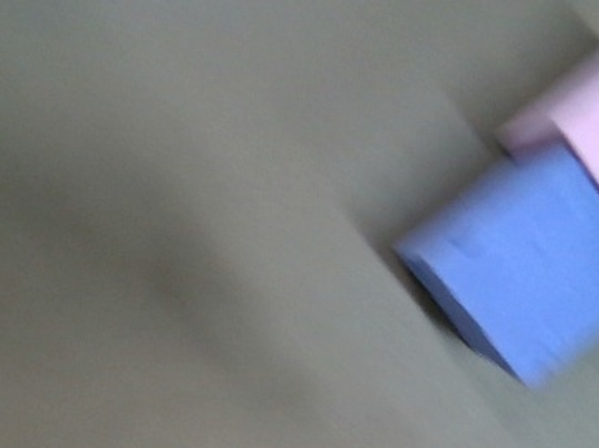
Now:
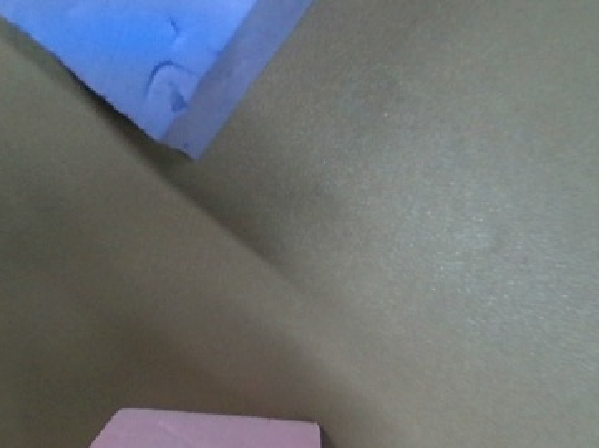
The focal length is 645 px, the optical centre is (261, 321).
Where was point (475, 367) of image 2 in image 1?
out of view
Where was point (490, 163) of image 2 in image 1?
out of view
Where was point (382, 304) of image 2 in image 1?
out of view
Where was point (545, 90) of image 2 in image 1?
out of view
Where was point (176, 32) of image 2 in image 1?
[559, 338]
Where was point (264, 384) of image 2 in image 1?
out of view
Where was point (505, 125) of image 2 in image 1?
out of view
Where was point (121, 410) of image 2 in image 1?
out of view
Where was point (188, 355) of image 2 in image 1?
out of view
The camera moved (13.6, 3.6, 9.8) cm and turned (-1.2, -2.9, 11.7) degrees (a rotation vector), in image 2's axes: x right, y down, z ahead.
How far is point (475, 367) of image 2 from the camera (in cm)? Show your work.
In image 1: out of view, so can't triangulate
Estimated depth ≈ 19.5 cm
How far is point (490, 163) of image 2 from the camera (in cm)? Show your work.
In image 1: out of view, so can't triangulate
Estimated depth ≈ 18.4 cm
